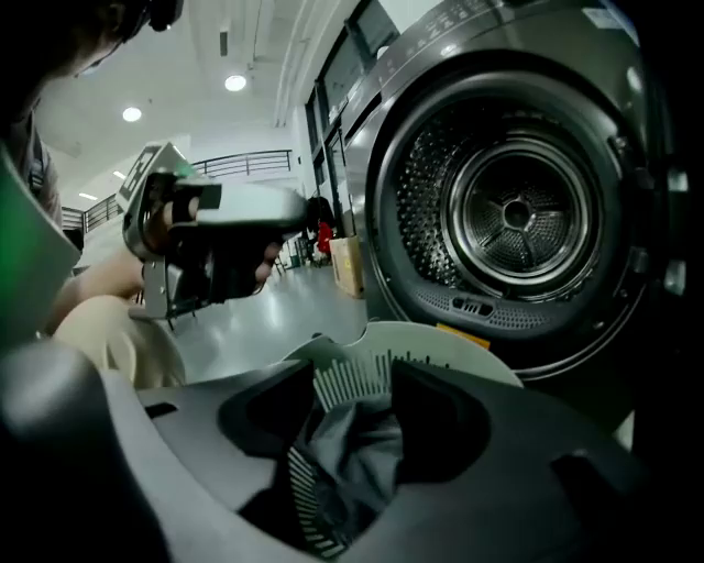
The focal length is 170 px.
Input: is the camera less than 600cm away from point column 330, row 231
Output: yes
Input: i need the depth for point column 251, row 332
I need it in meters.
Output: about 0.984m
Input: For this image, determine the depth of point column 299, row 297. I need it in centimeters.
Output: about 157.8cm
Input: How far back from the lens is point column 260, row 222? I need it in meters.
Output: about 0.098m
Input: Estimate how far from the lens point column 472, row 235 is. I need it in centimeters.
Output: about 57.8cm
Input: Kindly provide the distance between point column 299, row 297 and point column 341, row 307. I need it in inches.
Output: about 23.0in
